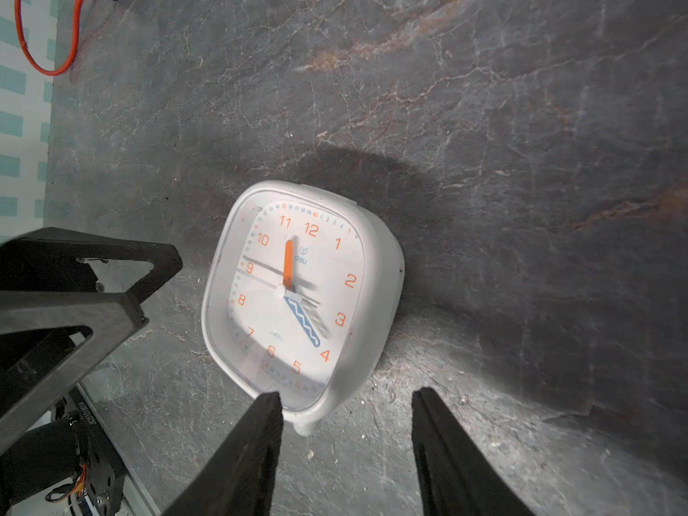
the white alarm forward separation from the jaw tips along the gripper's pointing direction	4.9 cm.
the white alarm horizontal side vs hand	Left.
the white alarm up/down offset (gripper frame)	1.6 cm up.
